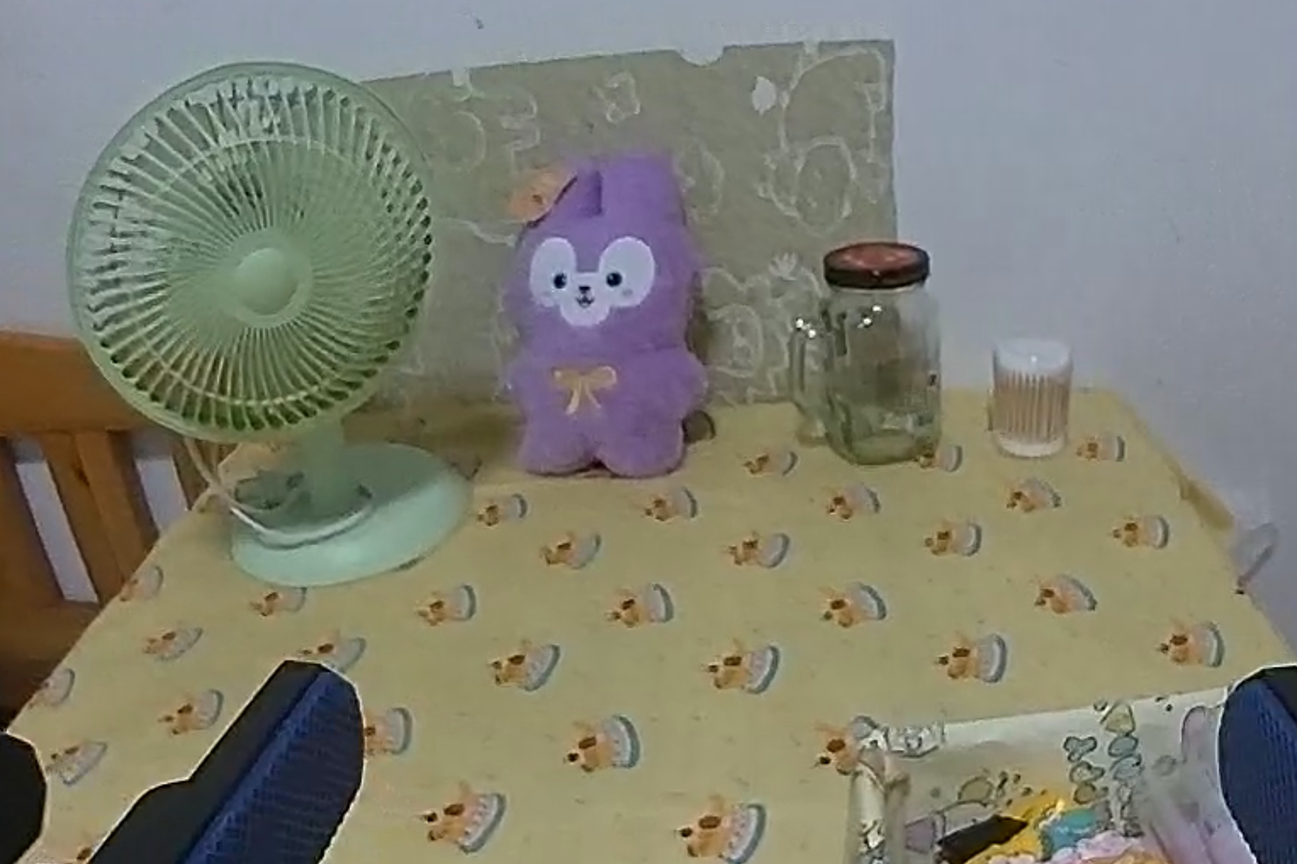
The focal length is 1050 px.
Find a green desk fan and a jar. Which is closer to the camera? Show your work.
Green desk fan: pixel (253, 221), depth ≈ 49.7 cm
Jar: pixel (866, 352), depth ≈ 70.7 cm
Compare the depths: 49.7 < 70.7
Closer to the camera: green desk fan
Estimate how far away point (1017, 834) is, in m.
0.316
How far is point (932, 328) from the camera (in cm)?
71.3
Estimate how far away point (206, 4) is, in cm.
70.0
